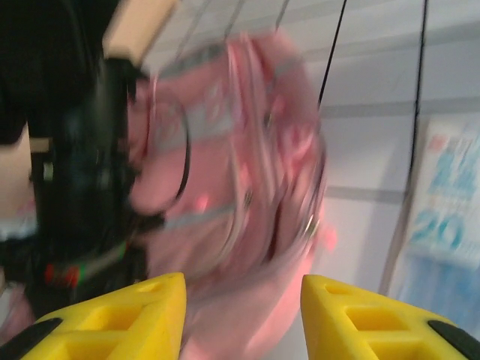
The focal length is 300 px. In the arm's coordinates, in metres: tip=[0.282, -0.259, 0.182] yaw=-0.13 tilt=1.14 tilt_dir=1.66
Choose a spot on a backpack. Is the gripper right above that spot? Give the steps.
Backpack: pixel (227, 146)
Going straight down, the gripper lands at: (338, 351)
Gap right in the picture ≈ -0.065 m
Gap up in the picture ≈ 0.177 m
Picture right, in the arm's axes = (cos(yaw), sin(yaw)) = (cos(-0.13), sin(-0.13)) = (0.992, -0.130)
Picture up, in the arm's axes = (-sin(yaw), cos(yaw)) = (0.130, 0.992)
Move = gap right × picture right + gap up × picture up = -0.065 × (0.992, -0.130) + 0.177 × (0.130, 0.992) = (-0.041, 0.184) m
Goal = tip + move = (0.282, -0.259) + (-0.041, 0.184) = (0.241, -0.075) m
Distance to move = √((-0.041)² + 0.184²) = 0.189 m
Lined up (within 0.02 m)? 0.189 ≥ 0.02, so no
